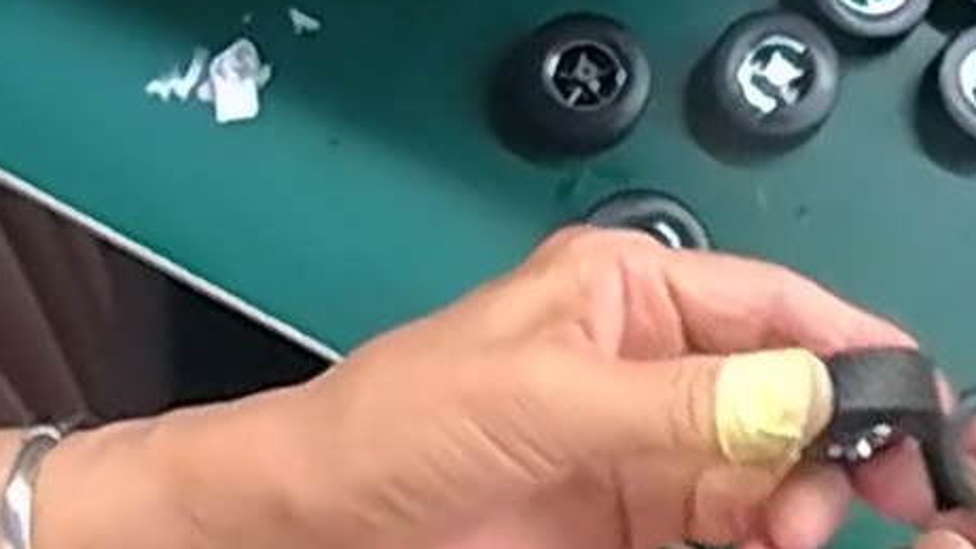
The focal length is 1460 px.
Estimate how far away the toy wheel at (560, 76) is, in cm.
41.4
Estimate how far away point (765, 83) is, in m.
0.412
